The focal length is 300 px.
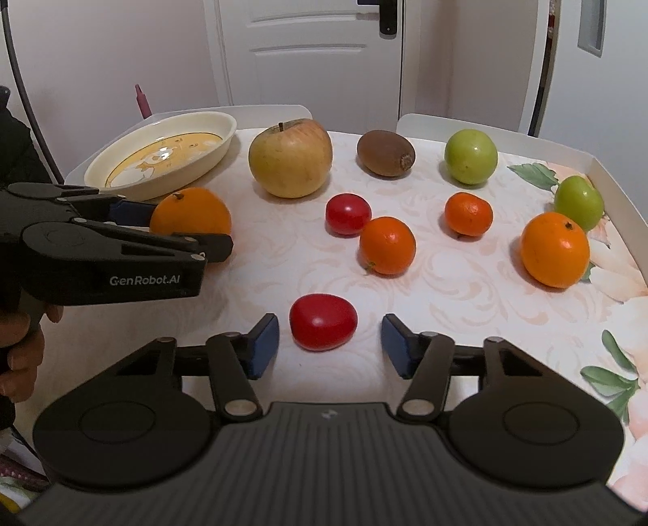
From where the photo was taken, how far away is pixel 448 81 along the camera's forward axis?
3.128ft

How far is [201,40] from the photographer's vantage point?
965 mm

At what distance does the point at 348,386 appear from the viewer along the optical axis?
0.468 feet

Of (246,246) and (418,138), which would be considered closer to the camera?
(246,246)

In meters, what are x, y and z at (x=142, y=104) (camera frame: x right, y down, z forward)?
(-0.377, -0.299, 0.474)

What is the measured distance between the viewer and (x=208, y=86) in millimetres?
1120

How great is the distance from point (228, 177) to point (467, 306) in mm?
252

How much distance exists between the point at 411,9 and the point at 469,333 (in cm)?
113.0

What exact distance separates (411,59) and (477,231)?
1.034 metres

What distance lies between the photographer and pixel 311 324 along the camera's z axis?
147 millimetres

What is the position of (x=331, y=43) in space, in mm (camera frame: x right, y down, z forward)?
(15, -807, 963)

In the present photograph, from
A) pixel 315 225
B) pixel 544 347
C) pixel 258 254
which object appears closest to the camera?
pixel 544 347

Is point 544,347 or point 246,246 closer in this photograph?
point 544,347

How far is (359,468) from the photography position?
0.134 ft

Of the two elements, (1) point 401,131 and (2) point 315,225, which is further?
(1) point 401,131

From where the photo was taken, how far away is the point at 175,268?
0.119 metres

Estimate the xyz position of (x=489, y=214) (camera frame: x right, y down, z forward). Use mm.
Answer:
(120, -28, 200)

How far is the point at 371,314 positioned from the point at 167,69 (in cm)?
117.2

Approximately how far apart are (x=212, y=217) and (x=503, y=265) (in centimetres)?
20.8

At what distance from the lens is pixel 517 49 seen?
310 mm

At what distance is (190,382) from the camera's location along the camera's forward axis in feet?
0.433

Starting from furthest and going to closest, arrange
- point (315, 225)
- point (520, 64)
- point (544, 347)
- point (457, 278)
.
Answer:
point (520, 64)
point (315, 225)
point (457, 278)
point (544, 347)
